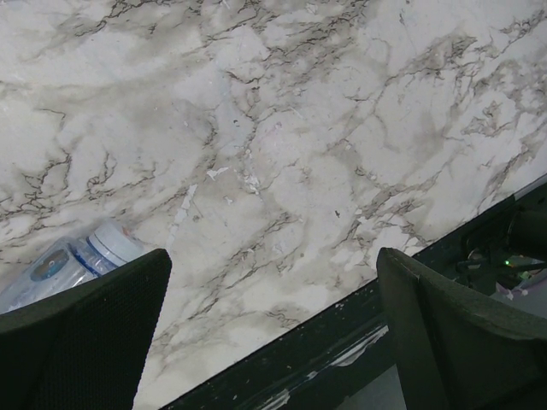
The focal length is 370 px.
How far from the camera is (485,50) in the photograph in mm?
404

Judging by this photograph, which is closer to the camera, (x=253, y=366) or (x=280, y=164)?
(x=280, y=164)

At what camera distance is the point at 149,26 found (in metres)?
0.26

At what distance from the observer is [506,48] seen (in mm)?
418

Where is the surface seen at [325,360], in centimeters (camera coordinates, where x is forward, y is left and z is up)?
(39.5, -5.6, -16.8)

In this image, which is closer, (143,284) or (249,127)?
(143,284)

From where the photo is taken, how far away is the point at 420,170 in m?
0.40

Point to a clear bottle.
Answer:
(66, 266)

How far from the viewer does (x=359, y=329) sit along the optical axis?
40.8cm

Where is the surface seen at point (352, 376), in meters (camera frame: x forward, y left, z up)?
(0.416, -0.091, -0.196)

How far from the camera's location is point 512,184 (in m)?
0.48

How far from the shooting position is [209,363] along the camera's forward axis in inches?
13.23

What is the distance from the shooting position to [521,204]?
0.48m

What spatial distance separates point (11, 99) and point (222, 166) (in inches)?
5.64

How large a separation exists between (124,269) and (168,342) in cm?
22.6

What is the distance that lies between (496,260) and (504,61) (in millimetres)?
248

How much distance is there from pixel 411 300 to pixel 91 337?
0.288ft

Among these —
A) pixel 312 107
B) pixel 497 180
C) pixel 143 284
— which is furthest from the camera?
pixel 497 180
